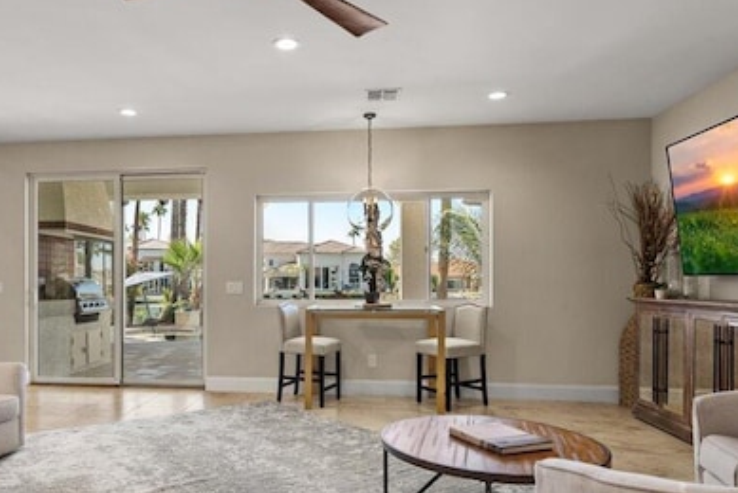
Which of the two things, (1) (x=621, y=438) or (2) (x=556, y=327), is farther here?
(2) (x=556, y=327)

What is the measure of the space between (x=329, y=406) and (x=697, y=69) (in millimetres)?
3773

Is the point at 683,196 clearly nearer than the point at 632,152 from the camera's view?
Yes

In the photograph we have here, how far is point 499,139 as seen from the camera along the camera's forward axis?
19.5ft

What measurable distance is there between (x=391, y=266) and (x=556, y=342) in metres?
1.71

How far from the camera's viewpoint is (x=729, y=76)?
187 inches

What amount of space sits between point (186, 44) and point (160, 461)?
2643mm

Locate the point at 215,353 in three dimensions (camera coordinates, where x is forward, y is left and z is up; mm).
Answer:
(5751, 1607, -1115)

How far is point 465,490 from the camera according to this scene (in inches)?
122

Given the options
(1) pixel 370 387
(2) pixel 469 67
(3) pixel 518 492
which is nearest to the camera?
(3) pixel 518 492

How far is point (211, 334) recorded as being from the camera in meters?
5.77

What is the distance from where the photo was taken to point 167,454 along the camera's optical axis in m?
3.48

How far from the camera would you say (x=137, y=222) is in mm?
6141

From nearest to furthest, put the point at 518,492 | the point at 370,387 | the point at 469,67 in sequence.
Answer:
1. the point at 518,492
2. the point at 469,67
3. the point at 370,387

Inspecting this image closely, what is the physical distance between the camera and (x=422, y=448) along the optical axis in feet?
8.18

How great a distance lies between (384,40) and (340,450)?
2.65 m

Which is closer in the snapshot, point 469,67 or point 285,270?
point 469,67

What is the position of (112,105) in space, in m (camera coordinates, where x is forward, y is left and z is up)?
(4.78, 2.21, 1.21)

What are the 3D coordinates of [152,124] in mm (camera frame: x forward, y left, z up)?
(5409, 2096, 1173)

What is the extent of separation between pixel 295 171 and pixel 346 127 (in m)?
0.66

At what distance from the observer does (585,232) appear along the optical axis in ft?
19.2

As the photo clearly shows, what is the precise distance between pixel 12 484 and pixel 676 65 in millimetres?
5045

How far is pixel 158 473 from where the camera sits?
311cm
